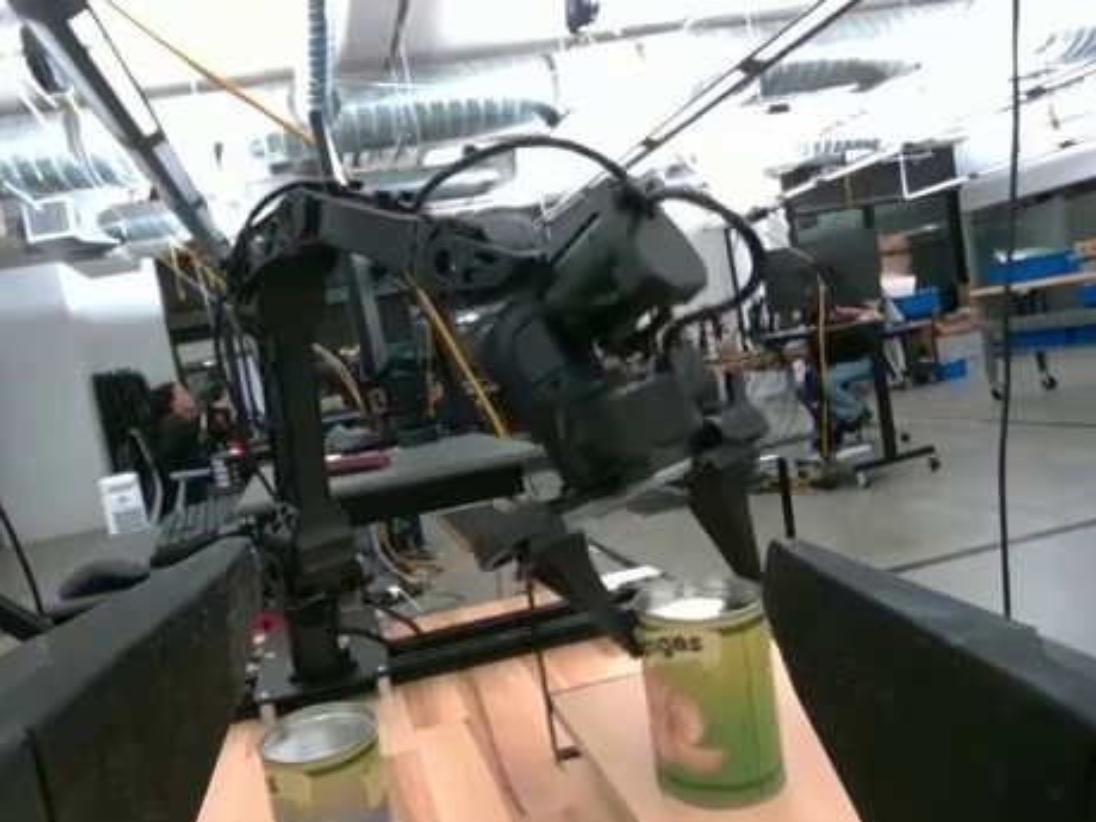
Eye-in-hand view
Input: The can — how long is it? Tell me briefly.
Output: At full length, the can measures close to 0.111 m.
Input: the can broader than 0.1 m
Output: nope
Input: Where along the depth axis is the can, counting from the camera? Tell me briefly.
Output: Looking through the camera, the can is about 0.386 m away.
